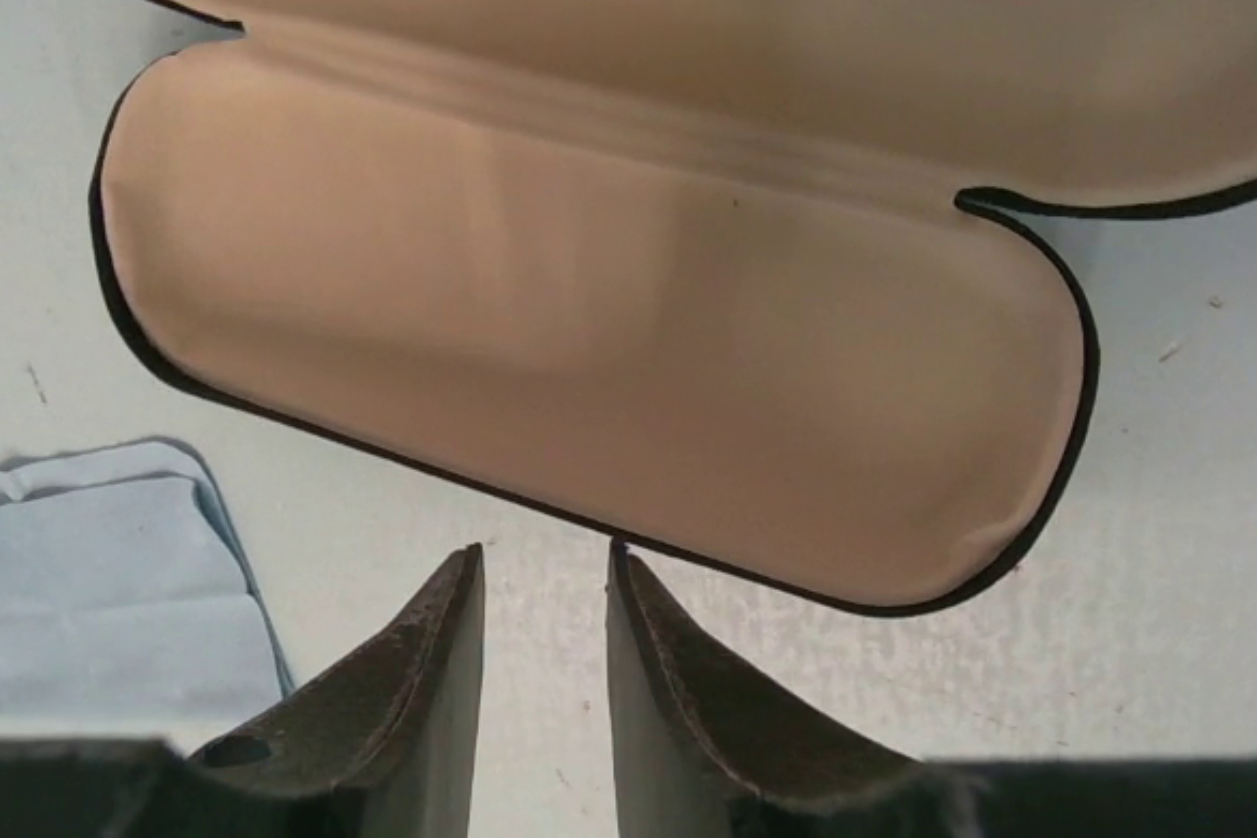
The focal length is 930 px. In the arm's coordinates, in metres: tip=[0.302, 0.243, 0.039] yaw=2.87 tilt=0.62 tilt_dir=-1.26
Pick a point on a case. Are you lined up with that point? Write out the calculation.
Case: pixel (554, 221)
Going straight down, the gripper lands at: (599, 505)
Offset right in the image ~ -0.007 m
Offset up in the image ~ 0.052 m
Image right, in the arm's axes = (cos(yaw), sin(yaw)) = (cos(2.87), sin(2.87)) = (-0.963, 0.268)
Image up, in the arm's axes = (-sin(yaw), cos(yaw)) = (-0.268, -0.963)
Move = offset right * image right + offset up * image up = -0.007 * (-0.963, 0.268) + 0.052 * (-0.268, -0.963) = (-0.007, -0.052) m
Goal = tip + move = (0.302, 0.243) + (-0.007, -0.052) = (0.295, 0.191) m
Length of the move = sqrt((-0.007)**2 + (-0.052)**2) = 0.052 m
Lined up (within 0.02 m)? 0.052 >= 0.02, so no
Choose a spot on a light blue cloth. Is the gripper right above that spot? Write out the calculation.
Light blue cloth: pixel (54, 571)
Going straight down, the gripper lands at: (599, 505)
Offset right in the image ~ -0.144 m
Offset up in the image ~ -0.041 m
Image right, in the arm's axes = (cos(yaw), sin(yaw)) = (cos(2.87), sin(2.87)) = (-0.963, 0.268)
Image up, in the arm's axes = (-sin(yaw), cos(yaw)) = (-0.268, -0.963)
Move = offset right * image right + offset up * image up = -0.144 * (-0.963, 0.268) + (-0.041) * (-0.268, -0.963) = (0.150, 0.001) m
Goal = tip + move = (0.302, 0.243) + (0.150, 0.001) = (0.452, 0.244) m
Length of the move = sqrt(0.150**2 + 0.001**2) = 0.150 m
Lined up (within 0.02 m)? 0.150 >= 0.02, so no
